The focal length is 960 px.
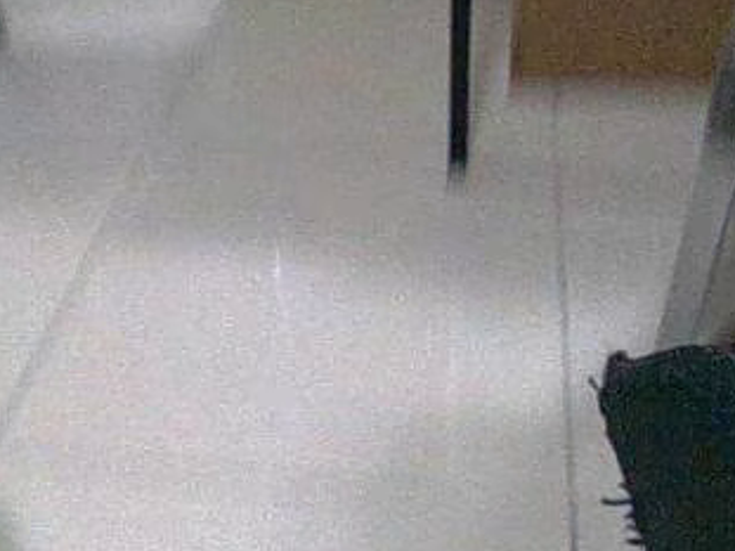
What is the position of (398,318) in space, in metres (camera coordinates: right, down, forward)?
(0.029, 0.044, 1.008)

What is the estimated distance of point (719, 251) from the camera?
74.4 cm

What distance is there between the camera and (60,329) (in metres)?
1.030

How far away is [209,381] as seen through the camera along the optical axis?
0.959 m

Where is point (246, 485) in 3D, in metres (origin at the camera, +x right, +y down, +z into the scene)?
(-0.110, 0.191, 0.864)

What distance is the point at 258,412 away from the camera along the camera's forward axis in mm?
926

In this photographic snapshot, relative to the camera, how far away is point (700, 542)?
0.291 feet

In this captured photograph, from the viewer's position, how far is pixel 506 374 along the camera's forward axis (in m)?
0.942

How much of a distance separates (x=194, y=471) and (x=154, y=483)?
0.039 metres

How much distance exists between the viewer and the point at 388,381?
0.946 meters

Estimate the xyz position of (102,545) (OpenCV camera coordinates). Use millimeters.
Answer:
(-233, 238, 823)

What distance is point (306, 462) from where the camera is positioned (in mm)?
879

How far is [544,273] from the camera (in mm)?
1045
